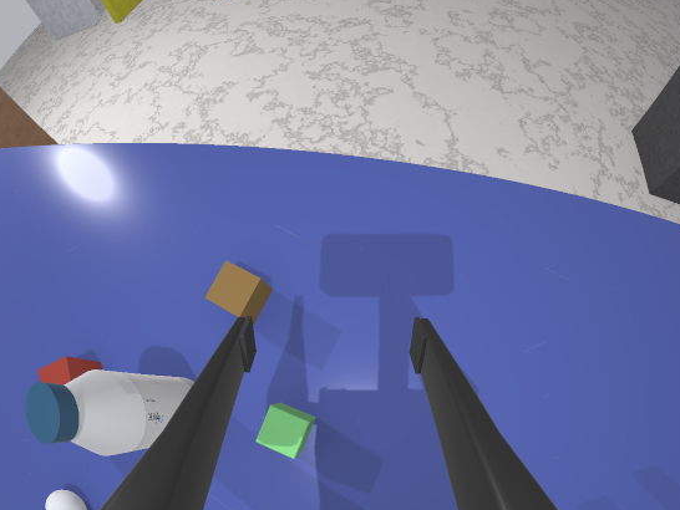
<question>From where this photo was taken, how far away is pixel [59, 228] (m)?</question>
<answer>0.309</answer>
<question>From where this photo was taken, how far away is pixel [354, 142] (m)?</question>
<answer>1.120</answer>
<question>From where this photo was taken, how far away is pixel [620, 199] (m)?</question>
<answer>0.959</answer>
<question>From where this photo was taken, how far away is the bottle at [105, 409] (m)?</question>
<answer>0.131</answer>
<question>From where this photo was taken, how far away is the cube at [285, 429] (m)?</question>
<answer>0.199</answer>
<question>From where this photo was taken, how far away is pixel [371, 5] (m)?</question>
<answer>1.440</answer>
